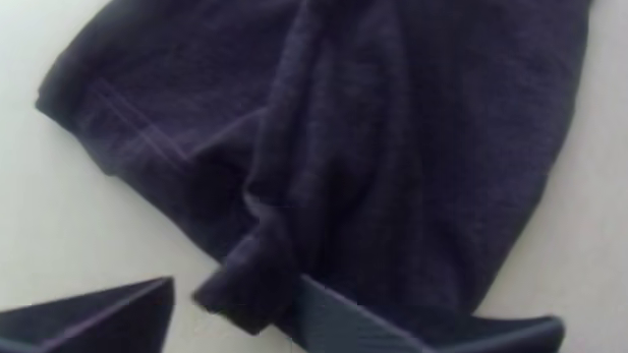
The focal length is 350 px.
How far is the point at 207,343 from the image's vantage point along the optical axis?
15.0cm

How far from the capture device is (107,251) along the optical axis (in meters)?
0.15

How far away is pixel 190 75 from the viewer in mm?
145

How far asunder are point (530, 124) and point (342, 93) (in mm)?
92

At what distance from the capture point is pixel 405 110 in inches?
5.31

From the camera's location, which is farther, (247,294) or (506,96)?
(506,96)

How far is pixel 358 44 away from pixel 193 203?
93mm

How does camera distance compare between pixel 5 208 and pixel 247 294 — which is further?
pixel 5 208

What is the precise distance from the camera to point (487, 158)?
0.464 ft

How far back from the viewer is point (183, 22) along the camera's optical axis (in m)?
0.14

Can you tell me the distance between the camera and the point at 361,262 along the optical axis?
136mm

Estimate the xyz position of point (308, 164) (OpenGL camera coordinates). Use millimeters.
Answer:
(-2, 4, -122)

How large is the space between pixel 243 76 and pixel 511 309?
0.17 metres

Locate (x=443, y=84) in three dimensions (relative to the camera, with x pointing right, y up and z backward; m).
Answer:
(0.057, 0.039, -0.142)

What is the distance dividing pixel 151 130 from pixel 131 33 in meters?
0.05

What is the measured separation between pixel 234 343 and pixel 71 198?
114 mm

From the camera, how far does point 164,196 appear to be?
0.14 metres

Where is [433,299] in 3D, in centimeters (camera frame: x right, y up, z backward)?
(5.3, -5.1, -13.8)

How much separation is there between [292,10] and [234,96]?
0.05 metres

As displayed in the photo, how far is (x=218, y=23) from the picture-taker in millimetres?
145
